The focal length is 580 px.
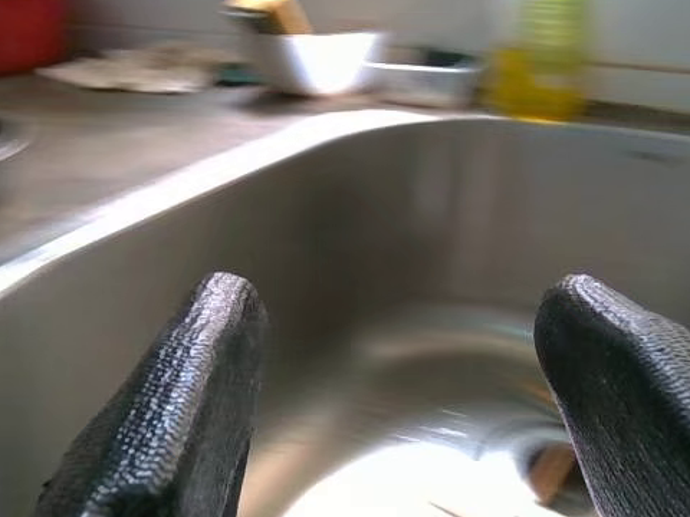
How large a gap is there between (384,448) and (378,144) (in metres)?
0.233

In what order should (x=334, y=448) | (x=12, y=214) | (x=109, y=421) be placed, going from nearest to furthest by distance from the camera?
(x=109, y=421) → (x=12, y=214) → (x=334, y=448)

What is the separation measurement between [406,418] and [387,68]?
288 millimetres

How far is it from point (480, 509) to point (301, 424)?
140 mm

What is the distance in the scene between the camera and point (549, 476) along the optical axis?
0.420m

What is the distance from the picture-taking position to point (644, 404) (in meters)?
0.068

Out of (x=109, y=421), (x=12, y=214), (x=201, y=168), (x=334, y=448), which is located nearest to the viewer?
(x=109, y=421)

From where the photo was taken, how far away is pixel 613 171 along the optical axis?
1.461ft

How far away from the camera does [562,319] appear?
0.092 meters

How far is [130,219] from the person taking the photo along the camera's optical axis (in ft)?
0.990

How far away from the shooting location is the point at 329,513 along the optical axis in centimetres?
39.3

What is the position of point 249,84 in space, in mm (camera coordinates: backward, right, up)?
(-594, -97, 179)

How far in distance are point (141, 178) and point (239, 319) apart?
0.299 metres

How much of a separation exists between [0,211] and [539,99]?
376 millimetres

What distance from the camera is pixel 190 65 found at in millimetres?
660

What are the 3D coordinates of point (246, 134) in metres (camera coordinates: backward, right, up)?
(-0.435, -0.073, 0.093)

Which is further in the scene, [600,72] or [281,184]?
[600,72]

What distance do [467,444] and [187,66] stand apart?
496mm

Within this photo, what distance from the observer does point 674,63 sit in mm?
449

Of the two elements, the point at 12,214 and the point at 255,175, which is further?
the point at 255,175

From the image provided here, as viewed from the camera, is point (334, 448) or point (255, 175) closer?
point (255, 175)

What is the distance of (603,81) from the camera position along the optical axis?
48.1 centimetres

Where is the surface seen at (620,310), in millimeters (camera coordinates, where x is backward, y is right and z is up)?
(-82, 39, -7)
